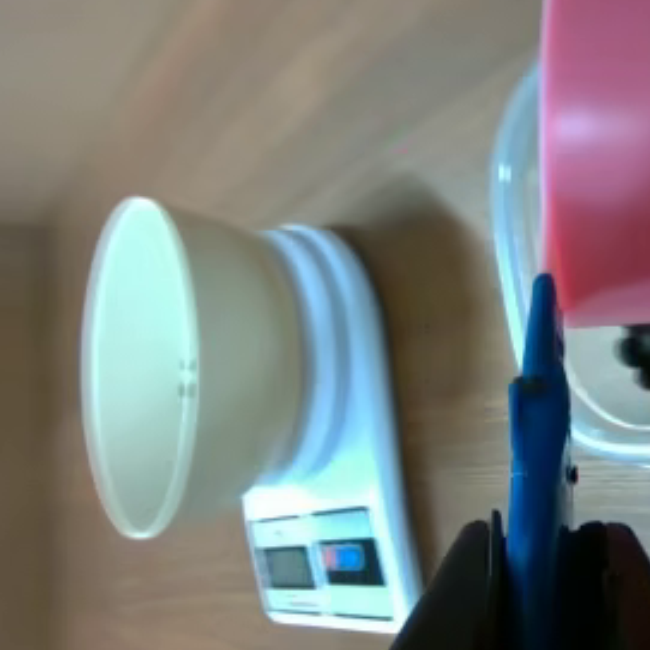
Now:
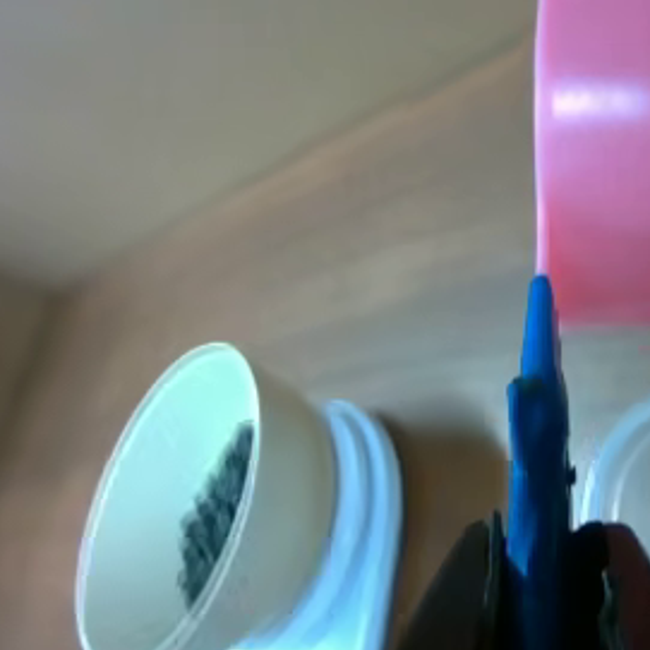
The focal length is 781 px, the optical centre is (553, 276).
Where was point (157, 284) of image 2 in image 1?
[112, 181]
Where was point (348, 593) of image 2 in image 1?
[347, 398]
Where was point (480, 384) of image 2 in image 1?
[416, 158]
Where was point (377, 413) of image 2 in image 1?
[331, 226]
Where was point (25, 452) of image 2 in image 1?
[64, 379]
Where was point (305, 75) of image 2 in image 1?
out of view
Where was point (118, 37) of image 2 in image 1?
out of view
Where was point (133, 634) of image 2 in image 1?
[161, 497]
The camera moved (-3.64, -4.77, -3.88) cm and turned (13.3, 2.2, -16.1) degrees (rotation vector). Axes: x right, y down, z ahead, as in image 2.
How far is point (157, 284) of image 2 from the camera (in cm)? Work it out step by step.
Same point in image 1: (112, 181)
Lens distortion: small
Without the rotation = (112, 181) rotated by (-13.3, -2.2, 16.1) degrees = (100, 237)
Disparity in x = 100 - 157 = -57 px
Pixels from centre = 100 - 553 = -453 px
Depth = (focal length * move right - pixels from centre * move ahead) / disparity = (781 * (-3.64) - (-453) * (-3.88)) / (-57) = (-2842.84 - 1757.64) / (-57) = -4600.48 / (-57) = 80.7 cm
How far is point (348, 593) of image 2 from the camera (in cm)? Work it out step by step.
Same point in image 1: (347, 398)
Lens distortion: small
Without the rotation = (347, 398) rotated by (-13.3, -2.2, 16.1) degrees = (248, 522)
Disparity in x = 248 - 348 = -100 px
Pixels from centre = 248 - 553 = -305 px
Depth = (focal length * move right - pixels from centre * move ahead) / disparity = (781 * (-3.64) - (-305) * (-3.88)) / (-100) = (-2842.84 - 1183.4) / (-100) = -4026.24 / (-100) = 40.3 cm
